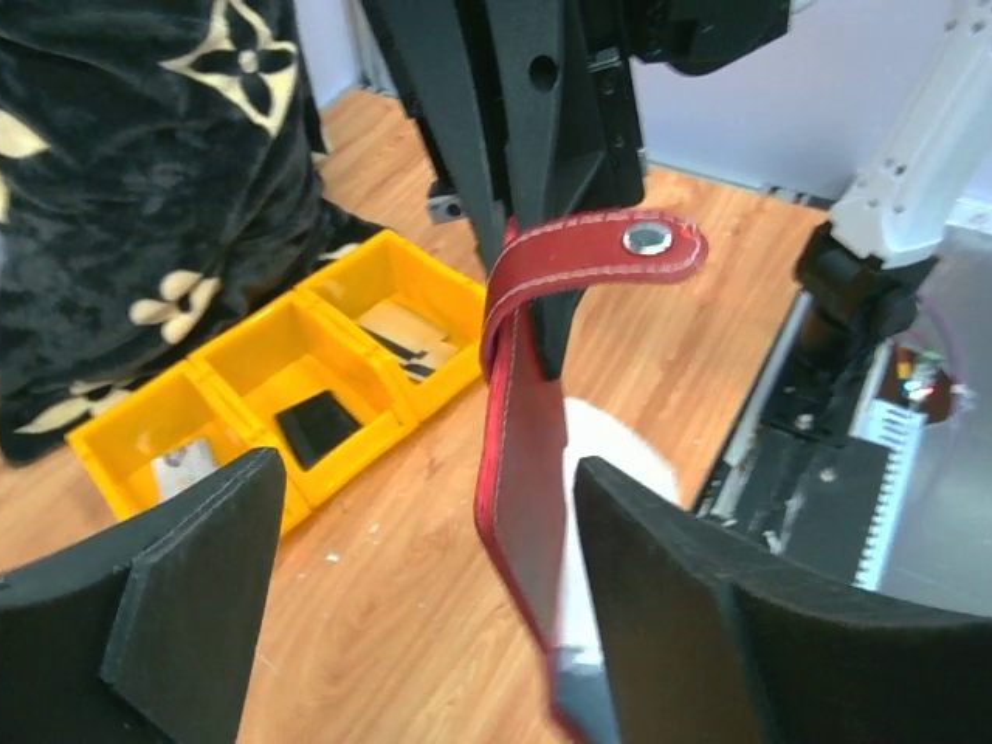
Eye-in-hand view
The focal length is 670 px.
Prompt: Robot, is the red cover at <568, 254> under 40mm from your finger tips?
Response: No

